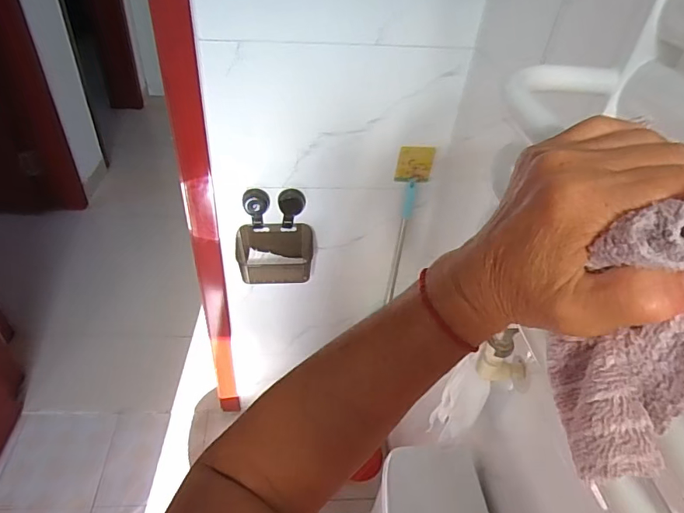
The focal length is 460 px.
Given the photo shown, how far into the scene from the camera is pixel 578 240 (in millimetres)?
188

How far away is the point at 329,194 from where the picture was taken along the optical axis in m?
1.05

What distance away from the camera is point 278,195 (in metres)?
1.02

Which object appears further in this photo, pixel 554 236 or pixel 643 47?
pixel 643 47

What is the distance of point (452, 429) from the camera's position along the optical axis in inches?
28.58

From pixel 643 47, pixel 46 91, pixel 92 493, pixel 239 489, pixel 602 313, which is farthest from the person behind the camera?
pixel 46 91

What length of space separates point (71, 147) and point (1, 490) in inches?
64.71

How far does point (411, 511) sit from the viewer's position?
29.16 inches

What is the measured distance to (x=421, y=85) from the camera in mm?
901

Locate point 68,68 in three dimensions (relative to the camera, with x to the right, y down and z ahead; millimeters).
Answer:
(-1420, -980, 2273)

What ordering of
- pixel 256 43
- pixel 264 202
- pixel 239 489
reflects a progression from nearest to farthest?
pixel 239 489
pixel 256 43
pixel 264 202

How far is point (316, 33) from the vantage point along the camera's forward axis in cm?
82.7

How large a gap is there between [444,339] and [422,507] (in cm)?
62.2

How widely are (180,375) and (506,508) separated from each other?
127.9 cm

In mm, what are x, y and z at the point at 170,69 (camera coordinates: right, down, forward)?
(-308, -336, 798)

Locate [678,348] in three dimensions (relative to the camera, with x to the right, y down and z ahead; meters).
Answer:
(0.125, 0.034, 0.179)

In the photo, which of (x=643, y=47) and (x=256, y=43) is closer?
(x=643, y=47)

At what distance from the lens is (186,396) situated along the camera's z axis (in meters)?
1.61

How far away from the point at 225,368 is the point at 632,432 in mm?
1346

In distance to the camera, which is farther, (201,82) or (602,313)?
(201,82)

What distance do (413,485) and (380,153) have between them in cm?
64.7

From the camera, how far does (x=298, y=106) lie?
0.90 meters

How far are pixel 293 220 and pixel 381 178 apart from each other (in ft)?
0.73
